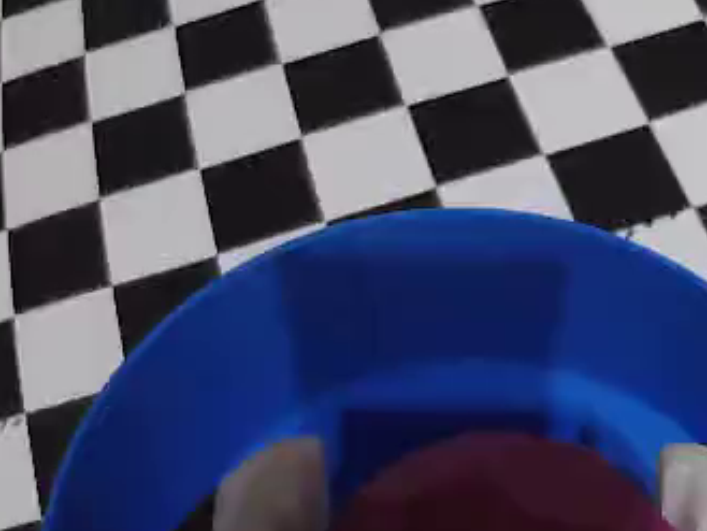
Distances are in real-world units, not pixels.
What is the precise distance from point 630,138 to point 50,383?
11.4 centimetres

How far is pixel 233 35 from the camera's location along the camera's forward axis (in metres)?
0.241

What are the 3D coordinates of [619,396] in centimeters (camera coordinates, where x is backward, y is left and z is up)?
(-18.0, -4.1, -2.0)

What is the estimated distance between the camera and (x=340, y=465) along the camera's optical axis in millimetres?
183

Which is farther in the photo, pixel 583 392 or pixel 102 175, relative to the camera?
pixel 102 175

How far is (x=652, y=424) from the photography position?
0.581 ft

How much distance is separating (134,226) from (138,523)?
69mm

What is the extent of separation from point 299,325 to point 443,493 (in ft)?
0.254

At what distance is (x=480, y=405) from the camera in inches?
7.31

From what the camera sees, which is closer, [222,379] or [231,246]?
[222,379]

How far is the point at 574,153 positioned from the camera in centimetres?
20.9

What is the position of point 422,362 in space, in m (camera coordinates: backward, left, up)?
(-0.187, -0.011, -0.015)

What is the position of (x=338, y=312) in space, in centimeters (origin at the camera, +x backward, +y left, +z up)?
(-17.4, 0.2, -0.7)

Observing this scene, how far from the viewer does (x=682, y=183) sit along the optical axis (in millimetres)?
202

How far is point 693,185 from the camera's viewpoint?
0.659ft

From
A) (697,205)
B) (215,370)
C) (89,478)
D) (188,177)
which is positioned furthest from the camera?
(188,177)

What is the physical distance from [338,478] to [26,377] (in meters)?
0.063

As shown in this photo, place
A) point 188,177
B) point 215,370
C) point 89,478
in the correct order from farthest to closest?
point 188,177, point 215,370, point 89,478

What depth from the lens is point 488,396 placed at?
0.186 meters

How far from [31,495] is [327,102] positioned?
0.094 metres

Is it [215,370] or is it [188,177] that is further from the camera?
[188,177]

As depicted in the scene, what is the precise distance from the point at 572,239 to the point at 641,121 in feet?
0.209

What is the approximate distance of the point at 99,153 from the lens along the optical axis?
23.0 cm
